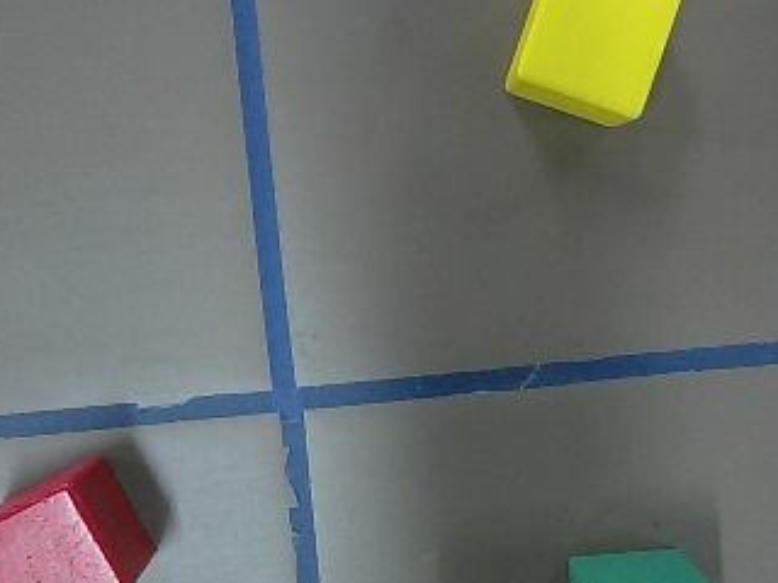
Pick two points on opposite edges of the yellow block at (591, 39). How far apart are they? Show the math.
Actual span ≈ 5.0 cm
Edges: (529, 18), (658, 63)
Span in the image = sqrt((658 - 529)^2 + (63 - 18)^2) = 137 px
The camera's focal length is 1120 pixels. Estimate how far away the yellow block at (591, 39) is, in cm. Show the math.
Distance = focal length * actual span / span in the image = 1120 * 5.0 / 137 = 40.9 cm
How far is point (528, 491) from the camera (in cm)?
48.1
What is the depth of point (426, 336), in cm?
47.3
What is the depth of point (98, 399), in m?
0.473
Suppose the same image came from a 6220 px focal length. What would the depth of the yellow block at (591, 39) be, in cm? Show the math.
Distance = focal length * actual span / span in the image = 6220 * 5.0 / 137 = 227.0 cm
